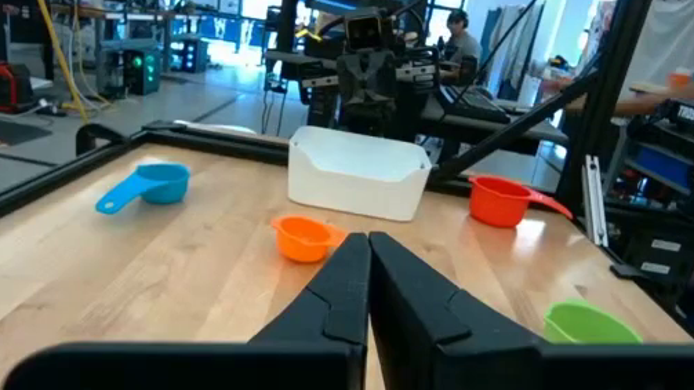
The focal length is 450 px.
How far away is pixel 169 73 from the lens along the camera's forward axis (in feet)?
16.805

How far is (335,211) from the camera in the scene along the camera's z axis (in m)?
0.617

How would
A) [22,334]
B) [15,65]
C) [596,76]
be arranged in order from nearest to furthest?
[22,334], [596,76], [15,65]

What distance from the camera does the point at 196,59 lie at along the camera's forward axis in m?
4.914

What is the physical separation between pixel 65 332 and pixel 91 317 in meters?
0.023

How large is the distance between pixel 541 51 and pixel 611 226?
4.819m

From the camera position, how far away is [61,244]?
42.7 centimetres

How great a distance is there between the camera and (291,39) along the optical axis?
1162mm

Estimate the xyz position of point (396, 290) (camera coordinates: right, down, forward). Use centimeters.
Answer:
(0.8, 1.6, 7.6)

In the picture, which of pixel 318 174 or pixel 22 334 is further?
pixel 318 174

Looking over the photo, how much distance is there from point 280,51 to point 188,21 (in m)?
4.242

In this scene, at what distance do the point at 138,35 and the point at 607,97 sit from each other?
16.717 ft

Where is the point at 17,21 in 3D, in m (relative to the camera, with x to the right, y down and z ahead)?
(-3.060, -1.611, 3.915)

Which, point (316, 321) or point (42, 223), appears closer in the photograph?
point (316, 321)

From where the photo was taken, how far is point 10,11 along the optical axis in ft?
12.149

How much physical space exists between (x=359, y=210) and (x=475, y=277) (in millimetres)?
180

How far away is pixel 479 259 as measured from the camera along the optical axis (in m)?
0.549

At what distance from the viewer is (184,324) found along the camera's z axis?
0.353 m

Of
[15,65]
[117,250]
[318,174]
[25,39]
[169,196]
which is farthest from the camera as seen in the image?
[25,39]

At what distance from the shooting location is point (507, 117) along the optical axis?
3.600 feet

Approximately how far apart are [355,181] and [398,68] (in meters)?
0.158

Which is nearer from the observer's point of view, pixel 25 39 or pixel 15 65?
pixel 15 65

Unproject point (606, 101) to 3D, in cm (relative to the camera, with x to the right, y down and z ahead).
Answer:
(39.6, -14.4, 69.3)
